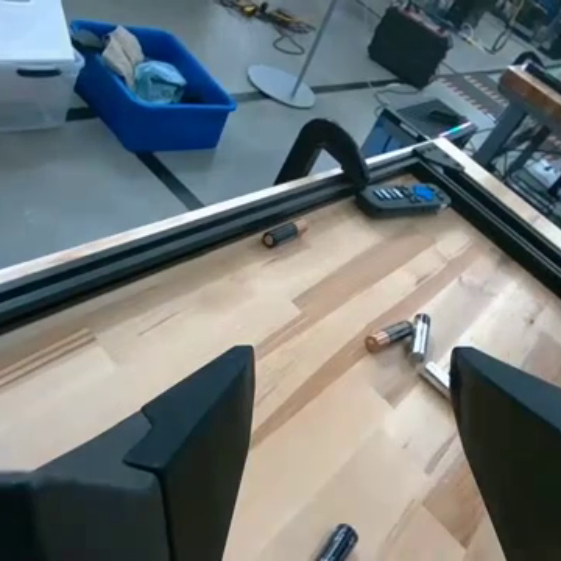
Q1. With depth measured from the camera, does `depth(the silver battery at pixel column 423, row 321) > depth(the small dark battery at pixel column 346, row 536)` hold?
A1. Yes

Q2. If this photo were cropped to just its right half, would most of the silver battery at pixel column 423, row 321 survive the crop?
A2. Yes

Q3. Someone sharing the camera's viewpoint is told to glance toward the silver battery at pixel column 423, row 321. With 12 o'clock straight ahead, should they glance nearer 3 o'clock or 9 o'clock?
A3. 3 o'clock

